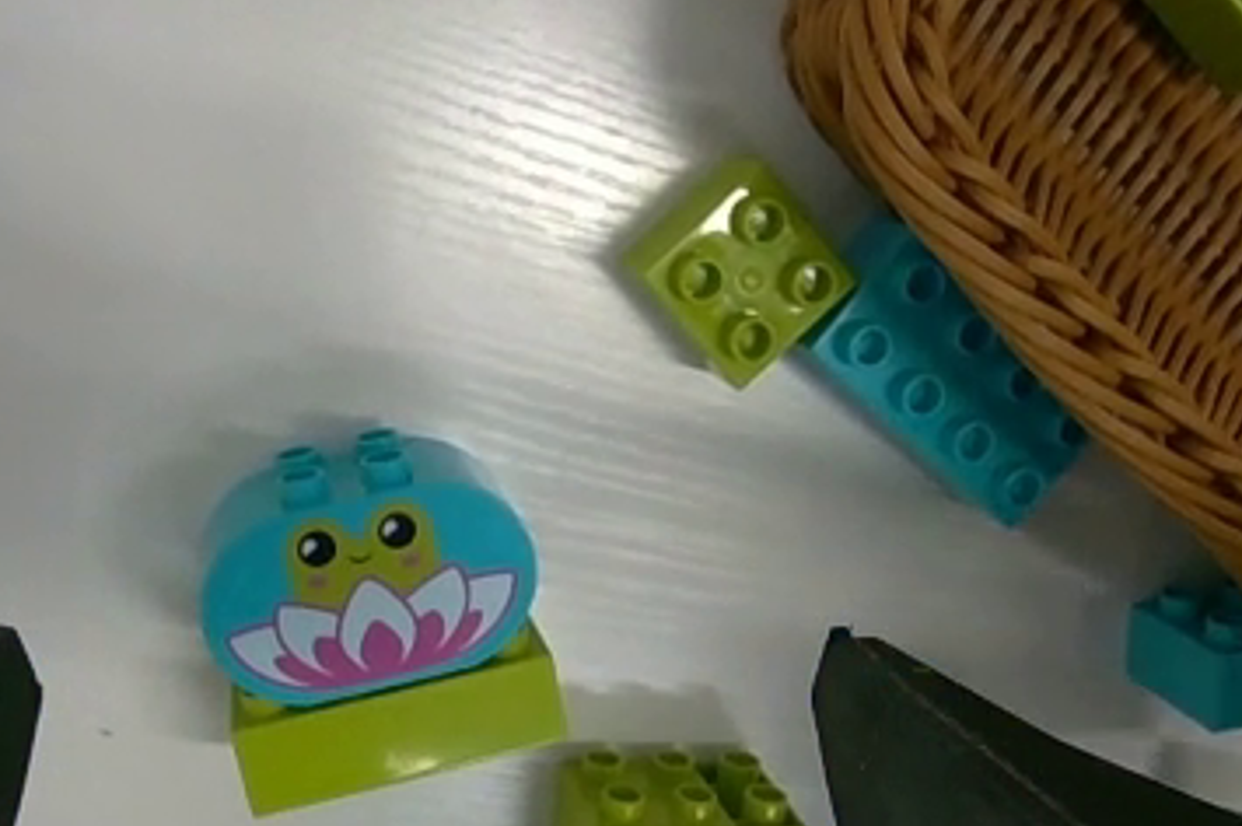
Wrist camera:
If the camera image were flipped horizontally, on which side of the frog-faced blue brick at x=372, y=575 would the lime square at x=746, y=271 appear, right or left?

left

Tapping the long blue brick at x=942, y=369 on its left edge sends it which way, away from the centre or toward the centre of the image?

away from the centre

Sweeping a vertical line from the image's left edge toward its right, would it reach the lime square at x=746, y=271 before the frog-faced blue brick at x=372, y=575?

no

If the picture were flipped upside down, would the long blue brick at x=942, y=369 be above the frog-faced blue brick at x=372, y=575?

no

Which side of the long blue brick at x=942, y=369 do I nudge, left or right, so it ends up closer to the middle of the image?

right

